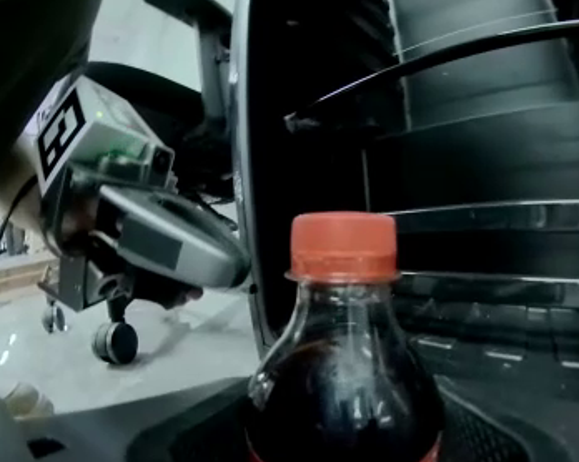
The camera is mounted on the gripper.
Input: What is the distance between the camera and the bottle at [343, 412]? Round it.
Output: Its depth is about 7 cm.
Input: Work out how far pixel [140, 253] is from the camera's viewpoint. Round it.
Output: Close to 15 cm.
Input: Pixel [365, 58] is how far from the camera? Round it.
Output: I'd estimate 35 cm.
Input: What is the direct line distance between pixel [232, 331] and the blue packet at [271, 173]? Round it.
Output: This photo doesn't show any blue packet.
